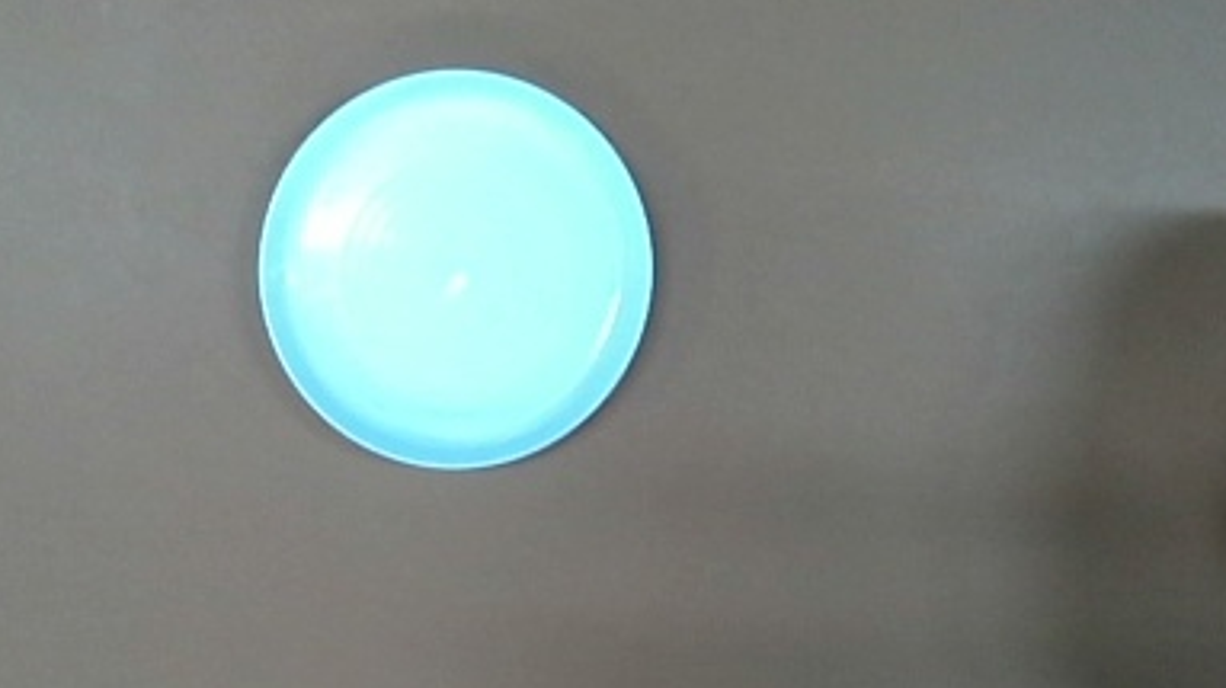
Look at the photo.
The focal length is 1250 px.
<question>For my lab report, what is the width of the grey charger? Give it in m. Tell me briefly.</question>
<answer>I can't spot any grey charger.</answer>
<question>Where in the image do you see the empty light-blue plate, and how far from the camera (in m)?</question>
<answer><456, 264>, 0.602 m</answer>
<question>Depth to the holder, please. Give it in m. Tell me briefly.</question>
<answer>I don't see the holder anywhere in the frame.</answer>
